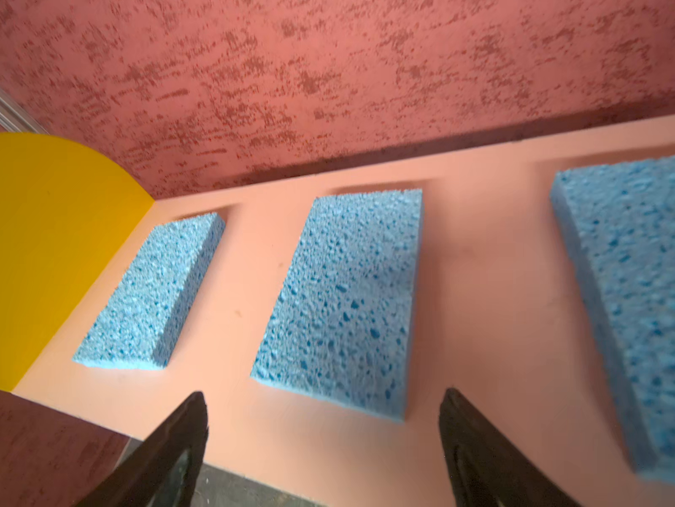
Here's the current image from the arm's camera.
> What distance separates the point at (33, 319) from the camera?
approx. 22 cm
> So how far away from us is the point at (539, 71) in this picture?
approx. 27 cm
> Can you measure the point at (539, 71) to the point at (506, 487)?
approx. 32 cm
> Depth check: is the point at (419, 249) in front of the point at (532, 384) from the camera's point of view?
no
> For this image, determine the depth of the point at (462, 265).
approx. 16 cm
